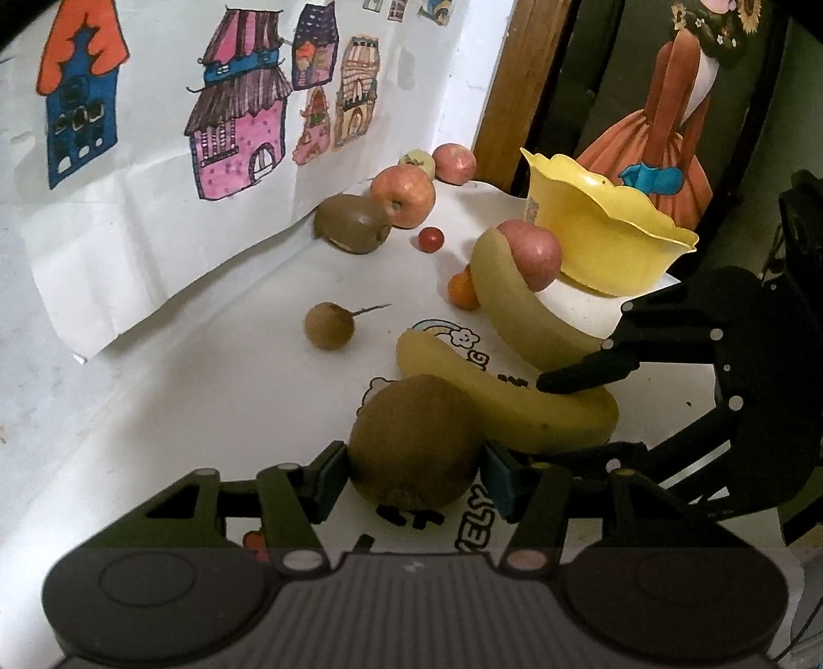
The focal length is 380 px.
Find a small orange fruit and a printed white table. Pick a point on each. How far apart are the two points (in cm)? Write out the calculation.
Small orange fruit: pixel (463, 291), depth ~ 28.2 cm
Printed white table: pixel (216, 391), depth ~ 18.6 cm
Offset in the image plane ~ 15.9 cm
Depth offset = 28.2 - 18.6 = 9.6 cm
Total distance = sqrt(offset in the image plane**2 + depth offset**2) = sqrt(15.9**2 + 9.6**2) = 18.6 cm
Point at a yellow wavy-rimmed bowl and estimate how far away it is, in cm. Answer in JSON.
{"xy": [607, 242], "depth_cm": 30.8}
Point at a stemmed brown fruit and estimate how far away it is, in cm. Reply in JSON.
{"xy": [329, 326], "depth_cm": 21.1}
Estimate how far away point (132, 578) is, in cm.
4.2
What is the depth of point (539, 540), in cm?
6.7
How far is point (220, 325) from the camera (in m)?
0.220
